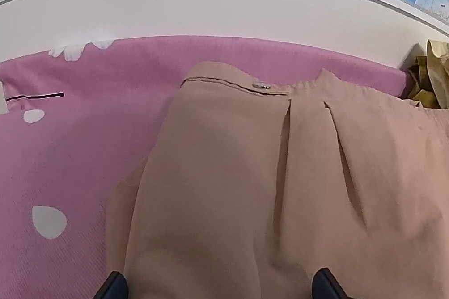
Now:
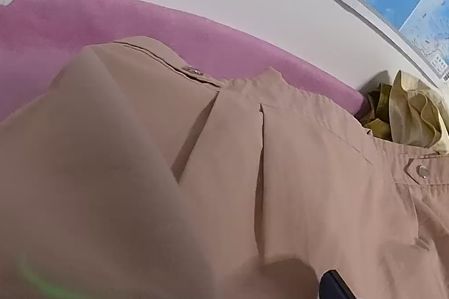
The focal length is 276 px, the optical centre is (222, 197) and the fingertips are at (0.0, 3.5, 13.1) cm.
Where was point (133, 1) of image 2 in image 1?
[189, 37]
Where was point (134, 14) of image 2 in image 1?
[193, 48]
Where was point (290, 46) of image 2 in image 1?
[329, 45]
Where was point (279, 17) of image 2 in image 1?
[312, 21]
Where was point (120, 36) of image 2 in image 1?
[186, 68]
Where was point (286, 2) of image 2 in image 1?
[314, 7]
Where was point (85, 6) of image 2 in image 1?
[148, 49]
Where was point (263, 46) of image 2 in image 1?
[308, 50]
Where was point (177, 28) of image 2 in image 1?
[233, 51]
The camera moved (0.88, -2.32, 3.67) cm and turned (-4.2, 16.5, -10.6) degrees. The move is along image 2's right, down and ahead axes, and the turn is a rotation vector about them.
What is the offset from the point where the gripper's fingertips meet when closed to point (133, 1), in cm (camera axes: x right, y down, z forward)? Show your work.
In image 1: (189, 37)
Lens distortion: too large to triangulate
Depth by eye: about 20.2 cm
Right of the camera: about -8.5 cm
Down from the camera: about -18.6 cm
Offset = (right, down, depth) - fingertips = (-8.5, -18.6, 20.2) - (0.0, 3.5, 13.1) = (-8.5, -22.1, 7.1) cm
Between the fingers? no
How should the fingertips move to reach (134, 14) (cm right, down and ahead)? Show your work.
In image 1: (193, 48)
Lens distortion: too large to triangulate
Depth by eye: about 20.8 cm
Right of the camera: about -8.3 cm
Down from the camera: about -17.2 cm
Offset = (right, down, depth) - fingertips = (-8.3, -17.2, 20.8) - (0.0, 3.5, 13.1) = (-8.3, -20.7, 7.7) cm
Between the fingers? no
